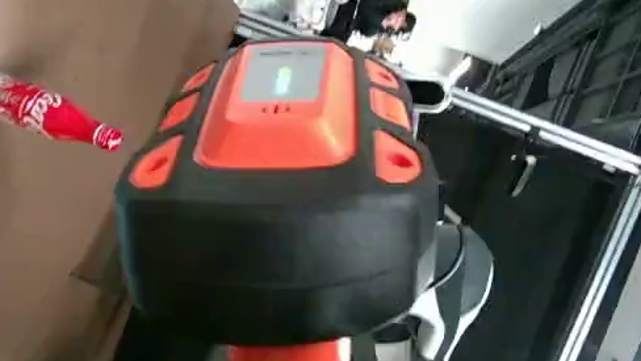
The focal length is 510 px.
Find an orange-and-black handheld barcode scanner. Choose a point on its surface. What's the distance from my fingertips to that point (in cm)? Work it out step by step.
Where the fingertips would meet: at (298, 359), depth ≈ 15.6 cm
Orange-and-black handheld barcode scanner: at (277, 198), depth ≈ 9.0 cm
Ahead = object depth - fingertip depth = 9.0 - 15.6 = -6.6 cm
Right of the fingertips ≈ 0.0 cm
Down from the fingertips ≈ -5.0 cm
Total distance = √(ahead² + right² + down²) = √((-6.6)² + 0.0² + (-5.0)²) = 8.3 cm
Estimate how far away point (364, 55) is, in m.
0.14
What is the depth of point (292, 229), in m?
0.09
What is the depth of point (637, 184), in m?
1.26
